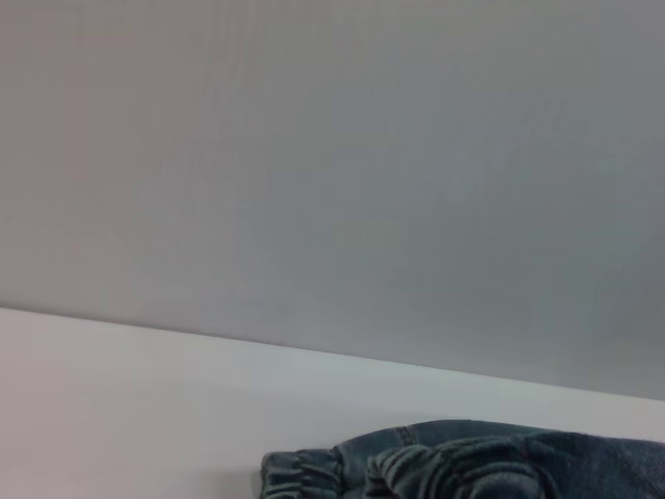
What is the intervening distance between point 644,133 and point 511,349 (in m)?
0.168

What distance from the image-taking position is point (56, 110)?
1.096ft

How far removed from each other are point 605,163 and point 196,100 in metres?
0.231

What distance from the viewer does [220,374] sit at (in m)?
0.395

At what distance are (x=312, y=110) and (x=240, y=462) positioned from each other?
0.194 metres

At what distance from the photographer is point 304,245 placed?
38.7 cm

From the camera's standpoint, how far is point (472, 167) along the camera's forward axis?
36.2 cm

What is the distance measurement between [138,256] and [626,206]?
0.295 m

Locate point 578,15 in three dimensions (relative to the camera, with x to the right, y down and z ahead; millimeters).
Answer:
(125, -117, 316)

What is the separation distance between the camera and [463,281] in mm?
409

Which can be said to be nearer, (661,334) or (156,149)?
(156,149)

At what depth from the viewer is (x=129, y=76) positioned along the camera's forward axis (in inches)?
12.78

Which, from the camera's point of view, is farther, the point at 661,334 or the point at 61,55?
the point at 661,334

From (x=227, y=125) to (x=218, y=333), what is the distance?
0.148 metres

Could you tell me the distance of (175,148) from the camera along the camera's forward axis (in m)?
0.348

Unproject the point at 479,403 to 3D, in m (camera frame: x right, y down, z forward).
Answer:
(0.104, 0.102, 0.429)

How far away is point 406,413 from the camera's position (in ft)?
1.329

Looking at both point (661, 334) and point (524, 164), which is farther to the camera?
point (661, 334)

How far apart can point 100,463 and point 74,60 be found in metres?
0.204

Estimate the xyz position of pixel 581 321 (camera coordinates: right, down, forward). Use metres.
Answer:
(0.174, 0.047, 0.434)

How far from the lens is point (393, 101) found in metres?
0.337
